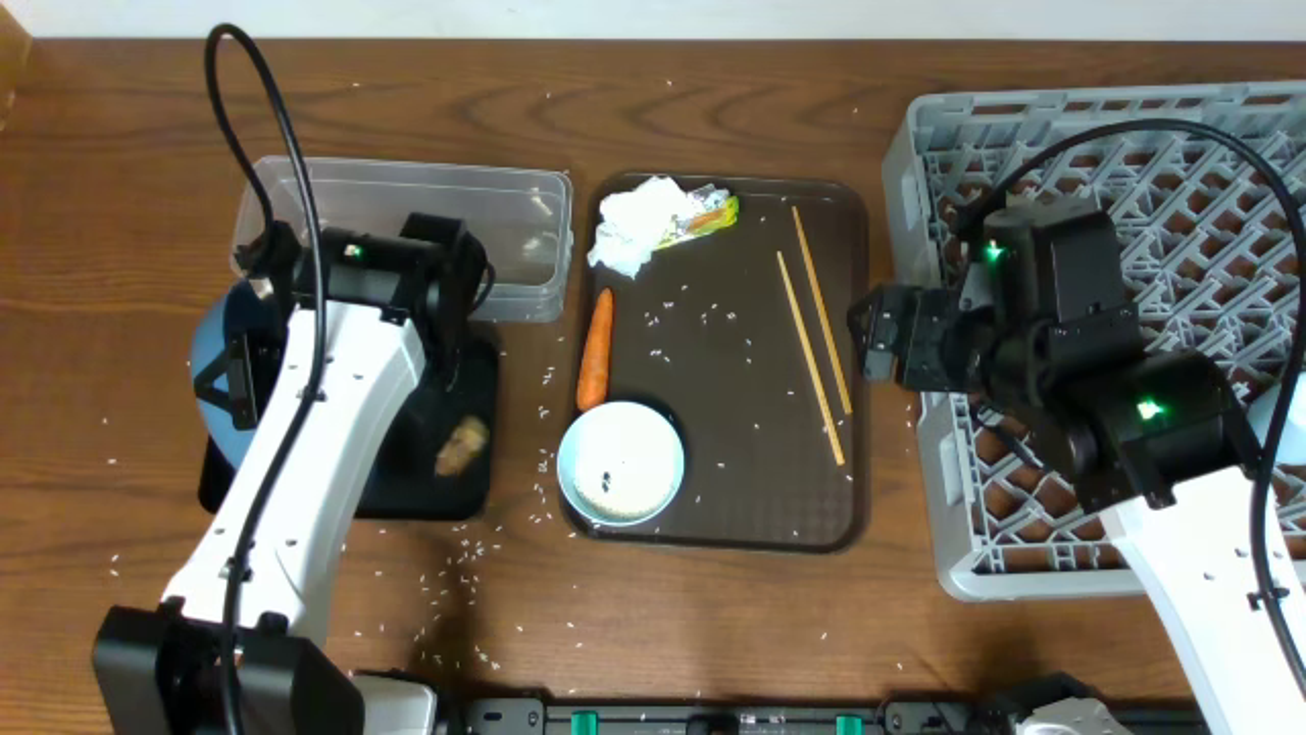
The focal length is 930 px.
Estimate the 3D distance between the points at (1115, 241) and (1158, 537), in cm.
14.9
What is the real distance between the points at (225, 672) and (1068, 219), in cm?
49.0
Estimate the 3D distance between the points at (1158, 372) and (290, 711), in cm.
42.9
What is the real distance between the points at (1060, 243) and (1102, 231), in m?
0.02
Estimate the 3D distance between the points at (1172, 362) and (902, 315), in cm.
18.8
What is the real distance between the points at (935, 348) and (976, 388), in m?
0.04
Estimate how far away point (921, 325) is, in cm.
60.1
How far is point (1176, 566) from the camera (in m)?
0.43
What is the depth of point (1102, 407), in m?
0.44
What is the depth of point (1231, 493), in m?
0.43
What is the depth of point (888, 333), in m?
0.62
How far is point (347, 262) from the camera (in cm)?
52.1
